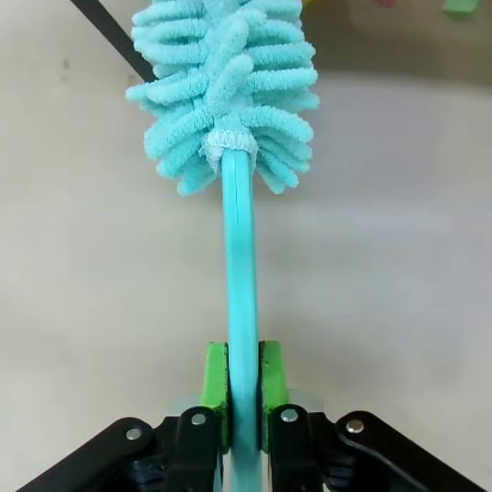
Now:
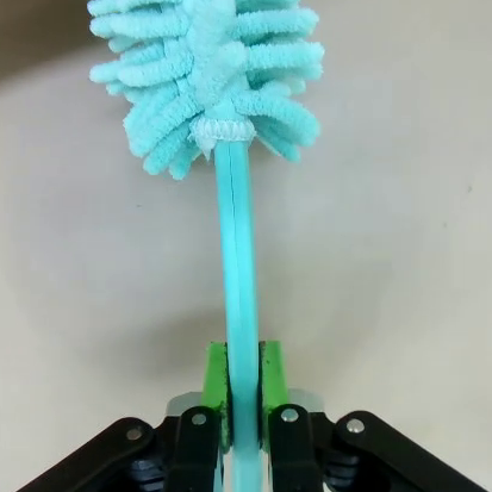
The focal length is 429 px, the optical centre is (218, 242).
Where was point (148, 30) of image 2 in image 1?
moved
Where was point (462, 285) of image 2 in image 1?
out of view
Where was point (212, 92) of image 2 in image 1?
moved
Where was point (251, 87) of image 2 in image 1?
moved
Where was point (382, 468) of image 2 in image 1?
on the gripper
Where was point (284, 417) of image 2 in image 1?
on the gripper
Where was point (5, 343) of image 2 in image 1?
[488, 294]
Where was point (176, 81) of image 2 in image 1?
moved
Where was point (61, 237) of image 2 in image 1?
out of view
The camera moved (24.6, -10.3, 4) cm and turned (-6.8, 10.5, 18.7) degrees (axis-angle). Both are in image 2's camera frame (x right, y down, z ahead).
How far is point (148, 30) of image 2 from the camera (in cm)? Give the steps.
In image 1: it moved, so can't triangulate
Depth by eye ≈ 11.7 cm
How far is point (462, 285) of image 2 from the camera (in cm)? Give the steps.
In image 1: out of view, so can't triangulate
Depth by eye ≈ 21.8 cm
